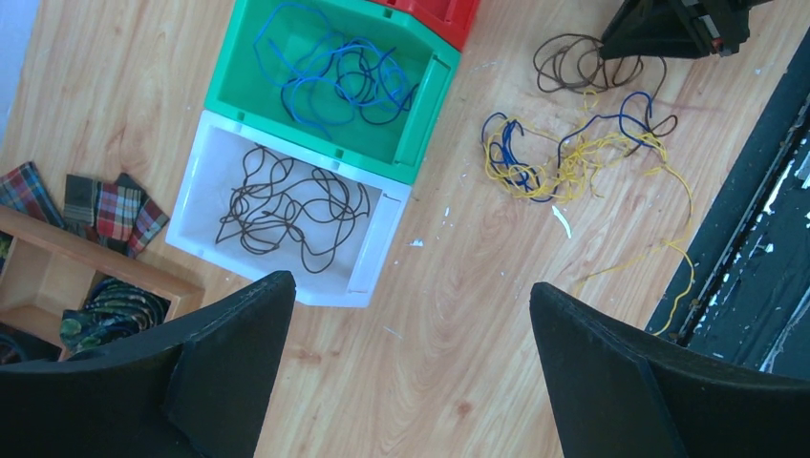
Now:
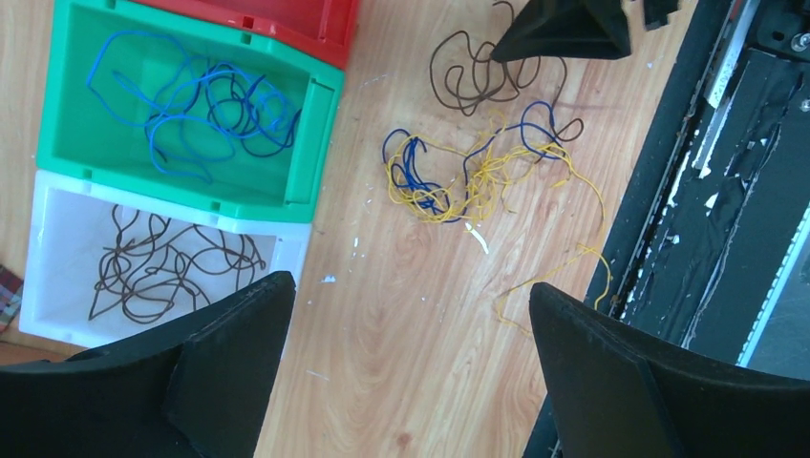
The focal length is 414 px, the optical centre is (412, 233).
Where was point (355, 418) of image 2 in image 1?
[421, 379]
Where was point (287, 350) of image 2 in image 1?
[369, 304]
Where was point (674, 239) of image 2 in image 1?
[767, 248]
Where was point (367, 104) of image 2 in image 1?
[474, 87]
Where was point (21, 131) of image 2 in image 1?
[184, 86]
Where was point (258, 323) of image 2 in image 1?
on the gripper
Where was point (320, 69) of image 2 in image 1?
[442, 47]
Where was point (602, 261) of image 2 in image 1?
[686, 260]
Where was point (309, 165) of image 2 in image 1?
[419, 132]
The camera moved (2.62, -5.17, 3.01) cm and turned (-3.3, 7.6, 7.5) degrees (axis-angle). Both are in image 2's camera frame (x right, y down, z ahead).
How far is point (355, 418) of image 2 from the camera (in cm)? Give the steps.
Same point in image 1: (421, 379)
Lens distortion: small
Corrected for the turn = (421, 379) rotated by (3.3, -7.6, -7.5) degrees = (384, 354)
Shift in y = 354 - 418 = -64 px
Pixels from centre = 354 - 233 = 121 px
Depth = (focal length * move down - pixels from centre * move ahead) / shift = (414 * (-5.17) - 121 * 3.01) / (-64) = (-2140.38 - 364.21) / (-64) = -2504.59 / (-64) = 39.1 cm
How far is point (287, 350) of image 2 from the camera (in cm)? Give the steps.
Same point in image 1: (369, 304)
Lens distortion: small
Corrected for the turn = (369, 304) rotated by (3.3, -7.6, -7.5) degrees = (321, 290)
Shift in y = 290 - 350 = -60 px
Pixels from centre = 290 - 233 = 57 px
Depth = (focal length * move down - pixels from centre * move ahead) / shift = (414 * (-5.17) - 57 * 3.01) / (-60) = (-2140.38 - 171.57) / (-60) = -2311.95 / (-60) = 38.5 cm
